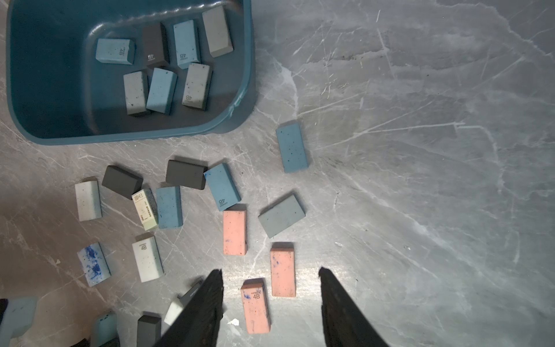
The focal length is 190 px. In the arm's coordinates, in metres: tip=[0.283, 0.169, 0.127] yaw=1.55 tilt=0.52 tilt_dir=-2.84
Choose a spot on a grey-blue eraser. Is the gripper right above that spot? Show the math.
Grey-blue eraser: at (286, 213)
Going straight down, the gripper lands at: (291, 225)
Offset right in the image ≈ -0.005 m
Offset up in the image ≈ 0.011 m
Image right, in the arm's axes = (cos(yaw), sin(yaw)) = (cos(1.55), sin(1.55)) = (0.021, 1.000)
Image up, in the arm's axes = (-sin(yaw), cos(yaw)) = (-1.000, 0.021)
Move = offset right · image right + offset up · image up = -0.005 · (0.021, 1.000) + 0.011 · (-1.000, 0.021) = (-0.011, -0.005) m
New position = tip + move = (0.283, 0.169) + (-0.011, -0.005) = (0.272, 0.164) m
Distance to move = √((-0.011)² + (-0.005)²) = 0.012 m
Lined up (within 0.02 m)? 0.012 < 0.02, so yes
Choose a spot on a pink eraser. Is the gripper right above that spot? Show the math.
Pink eraser: at (234, 217)
Going straight down, the gripper lands at: (291, 225)
Offset right in the image ≈ -0.061 m
Offset up in the image ≈ 0.005 m
Image right, in the arm's axes = (cos(yaw), sin(yaw)) = (cos(1.55), sin(1.55)) = (0.021, 1.000)
Image up, in the arm's axes = (-sin(yaw), cos(yaw)) = (-1.000, 0.021)
Move = offset right · image right + offset up · image up = -0.061 · (0.021, 1.000) + 0.005 · (-1.000, 0.021) = (-0.006, -0.061) m
New position = tip + move = (0.283, 0.169) + (-0.006, -0.061) = (0.277, 0.108) m
Distance to move = √((-0.006)² + (-0.061)²) = 0.061 m
Lined up (within 0.02 m)? 0.061 ≥ 0.02, so no
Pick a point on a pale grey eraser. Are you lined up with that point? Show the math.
Pale grey eraser: at (197, 82)
Going straight down, the gripper lands at: (291, 225)
Offset right in the image ≈ -0.103 m
Offset up in the image ≈ 0.142 m
Image right, in the arm's axes = (cos(yaw), sin(yaw)) = (cos(1.55), sin(1.55)) = (0.021, 1.000)
Image up, in the arm's axes = (-sin(yaw), cos(yaw)) = (-1.000, 0.021)
Move = offset right · image right + offset up · image up = -0.103 · (0.021, 1.000) + 0.142 · (-1.000, 0.021) = (-0.144, -0.100) m
New position = tip + move = (0.283, 0.169) + (-0.144, -0.100) = (0.139, 0.069) m
Distance to move = √((-0.144)² + (-0.100)²) = 0.175 m
Lined up (within 0.02 m)? 0.175 ≥ 0.02, so no
